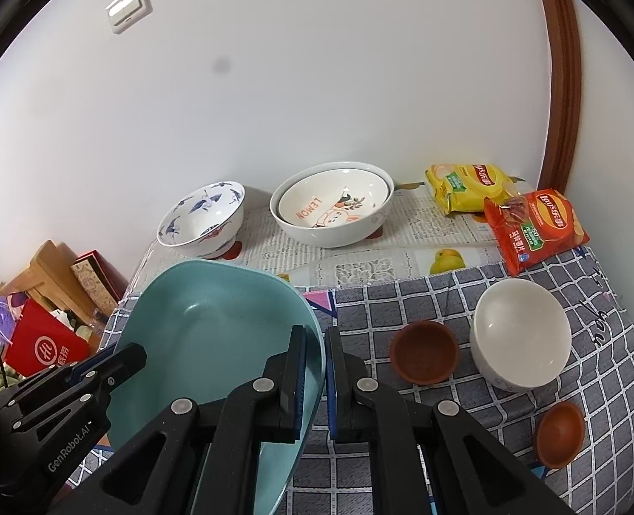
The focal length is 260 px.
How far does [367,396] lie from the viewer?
0.069 metres

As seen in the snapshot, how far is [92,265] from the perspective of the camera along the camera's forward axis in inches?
23.26

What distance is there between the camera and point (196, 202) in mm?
493

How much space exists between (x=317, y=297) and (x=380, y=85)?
37.0 centimetres

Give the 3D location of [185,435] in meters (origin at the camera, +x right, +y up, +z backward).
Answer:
(-0.034, -0.046, -0.050)

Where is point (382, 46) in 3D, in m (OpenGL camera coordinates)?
(0.110, 0.355, -0.324)

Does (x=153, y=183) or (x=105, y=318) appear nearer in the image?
(x=153, y=183)

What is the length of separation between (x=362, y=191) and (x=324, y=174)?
0.257ft

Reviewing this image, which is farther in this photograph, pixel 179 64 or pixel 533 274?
pixel 179 64

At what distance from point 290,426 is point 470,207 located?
0.431 meters

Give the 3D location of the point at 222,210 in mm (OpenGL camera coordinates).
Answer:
(-192, 98, -505)

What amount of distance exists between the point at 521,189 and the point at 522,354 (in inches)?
15.32

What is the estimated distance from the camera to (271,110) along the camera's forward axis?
409mm

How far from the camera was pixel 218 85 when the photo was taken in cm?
36.8

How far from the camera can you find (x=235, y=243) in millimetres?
476

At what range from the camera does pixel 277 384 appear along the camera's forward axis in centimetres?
7.7

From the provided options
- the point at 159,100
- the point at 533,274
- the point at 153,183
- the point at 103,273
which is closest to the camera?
the point at 533,274

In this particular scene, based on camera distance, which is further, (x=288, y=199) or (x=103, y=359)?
(x=288, y=199)

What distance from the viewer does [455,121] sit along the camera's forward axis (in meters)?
0.405

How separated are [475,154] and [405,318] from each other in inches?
15.61

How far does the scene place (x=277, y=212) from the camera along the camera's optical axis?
1.352ft

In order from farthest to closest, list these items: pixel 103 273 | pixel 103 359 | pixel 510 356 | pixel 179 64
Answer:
1. pixel 103 273
2. pixel 179 64
3. pixel 510 356
4. pixel 103 359

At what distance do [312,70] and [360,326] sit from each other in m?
0.406
